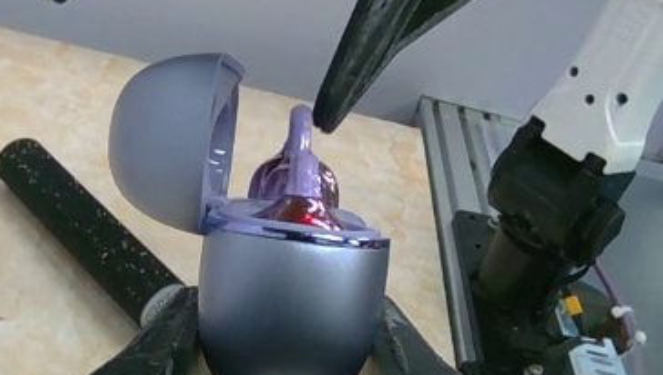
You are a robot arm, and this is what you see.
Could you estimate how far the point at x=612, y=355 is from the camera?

60.8 cm.

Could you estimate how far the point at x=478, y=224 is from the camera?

69.1 cm.

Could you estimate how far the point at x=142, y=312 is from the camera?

47.7 cm.

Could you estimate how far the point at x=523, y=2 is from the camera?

82.6 cm.

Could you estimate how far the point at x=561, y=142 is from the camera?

52.2 cm.

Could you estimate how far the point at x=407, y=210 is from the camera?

70.2 cm.

